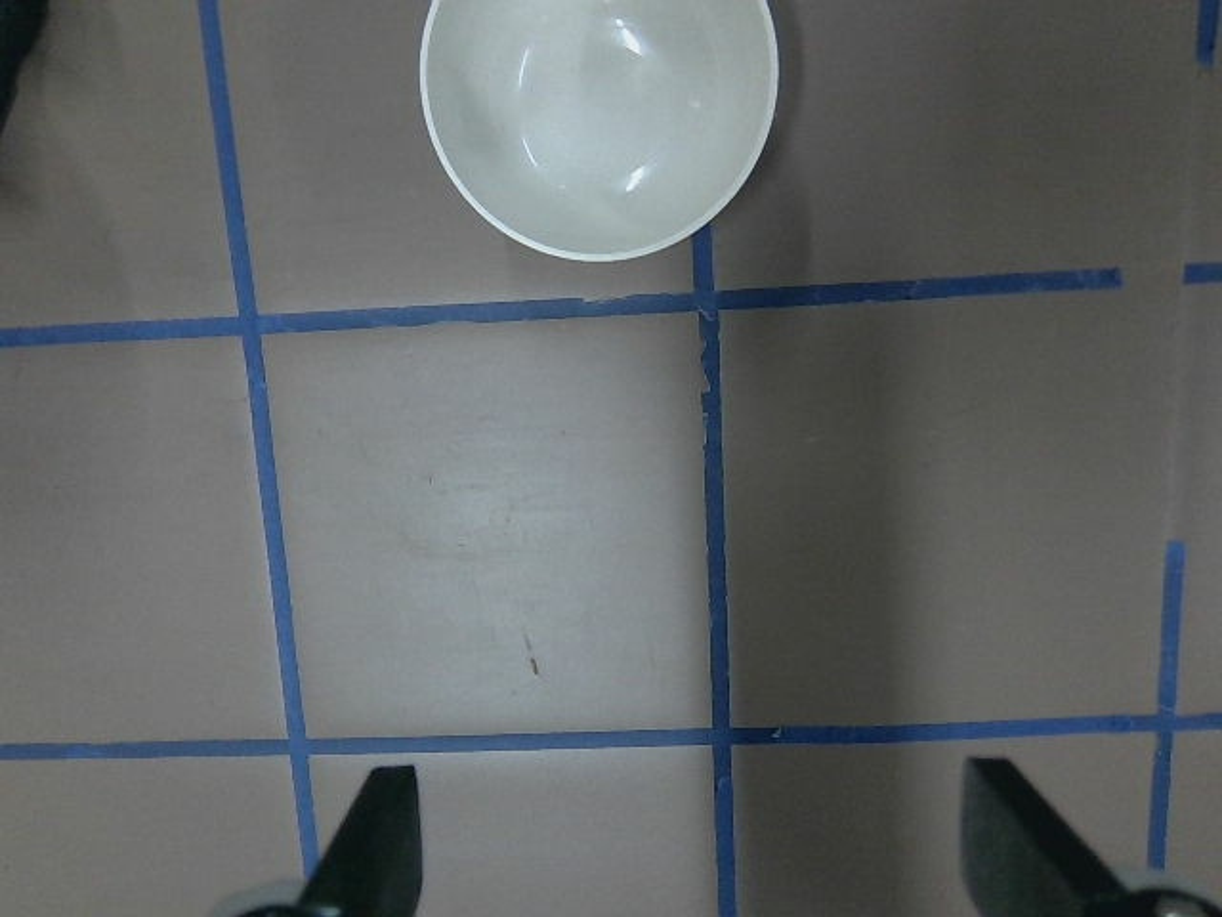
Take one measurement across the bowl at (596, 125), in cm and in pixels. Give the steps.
Actual size ≈ 14.3 cm
Opposite edges: (428, 130), (766, 130)
Size in the image = 766 − 428 = 338 px
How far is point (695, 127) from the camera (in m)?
0.427
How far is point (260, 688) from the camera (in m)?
0.500
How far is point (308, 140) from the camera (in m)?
0.446
